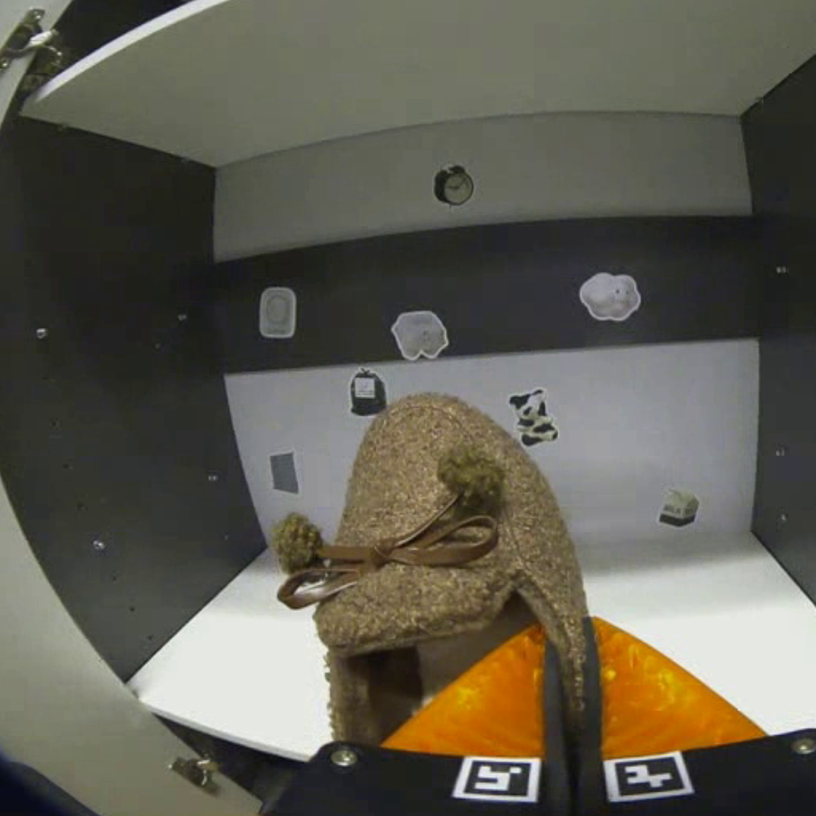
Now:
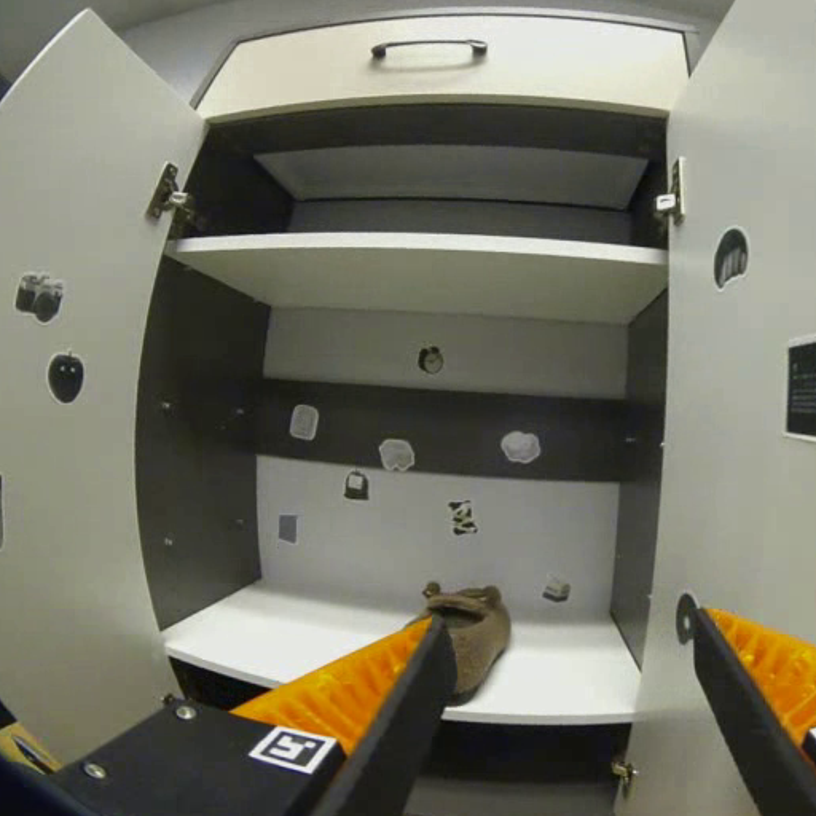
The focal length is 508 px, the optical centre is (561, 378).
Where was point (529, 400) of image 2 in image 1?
[613, 225]
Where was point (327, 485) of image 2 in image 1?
[326, 399]
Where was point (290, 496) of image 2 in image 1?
[278, 426]
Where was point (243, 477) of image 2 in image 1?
[207, 411]
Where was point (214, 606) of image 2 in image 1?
[203, 612]
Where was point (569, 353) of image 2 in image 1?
[659, 156]
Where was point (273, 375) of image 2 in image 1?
[228, 256]
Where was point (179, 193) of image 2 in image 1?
[43, 34]
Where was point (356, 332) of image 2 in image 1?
[333, 169]
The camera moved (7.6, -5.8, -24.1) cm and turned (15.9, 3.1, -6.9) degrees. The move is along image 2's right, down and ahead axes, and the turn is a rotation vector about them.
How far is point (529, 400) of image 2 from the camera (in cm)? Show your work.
Same point in image 1: (613, 225)
Lens distortion: too large to triangulate
Depth ≈ 71.3 cm
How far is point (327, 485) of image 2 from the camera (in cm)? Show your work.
Same point in image 1: (326, 399)
Lens distortion: too large to triangulate
Depth ≈ 66.6 cm
